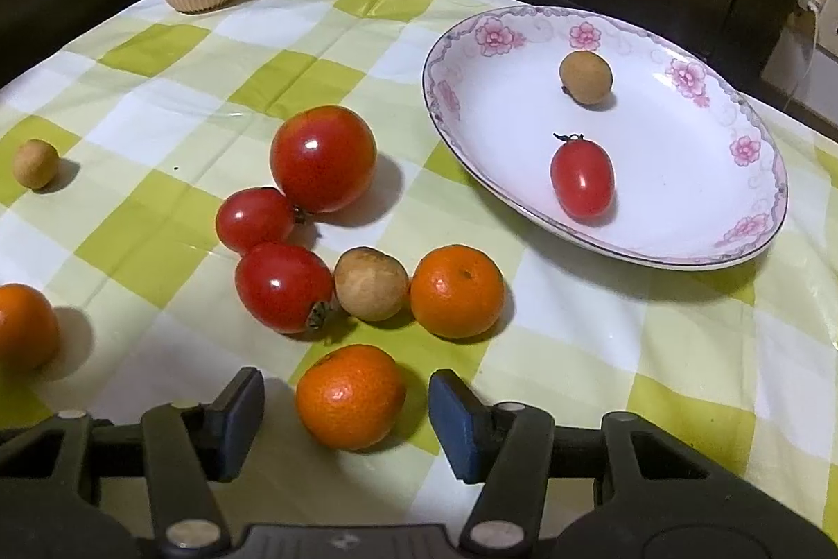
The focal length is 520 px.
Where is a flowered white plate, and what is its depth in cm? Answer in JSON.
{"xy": [479, 113], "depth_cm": 23.2}
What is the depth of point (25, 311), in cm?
15.6
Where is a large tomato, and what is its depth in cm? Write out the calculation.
Pixel: (323, 158)
Opposite edges: (276, 183), (373, 135)
Apparent span = sqrt((373 - 276)**2 + (183 - 135)**2) = 108 px
Actual span ~ 4.2 cm
Distance from the camera = focal length * actual span / apparent span = 520 * 4.2 / 108 = 20.2 cm
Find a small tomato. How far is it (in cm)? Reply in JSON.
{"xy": [583, 179], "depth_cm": 18.5}
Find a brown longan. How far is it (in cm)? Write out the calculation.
Pixel: (371, 283)
Opposite edges: (334, 270), (406, 301)
Apparent span = sqrt((406 - 334)**2 + (301 - 270)**2) = 78 px
Actual span ~ 2.6 cm
Distance from the camera = focal length * actual span / apparent span = 520 * 2.6 / 78 = 17.3 cm
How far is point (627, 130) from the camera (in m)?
0.232
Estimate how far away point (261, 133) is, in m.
0.243
